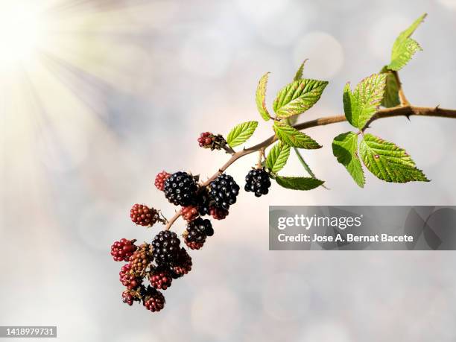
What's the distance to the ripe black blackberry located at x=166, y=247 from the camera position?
0.32m
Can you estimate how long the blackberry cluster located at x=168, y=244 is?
0.09m
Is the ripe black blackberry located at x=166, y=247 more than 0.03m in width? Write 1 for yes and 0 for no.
0
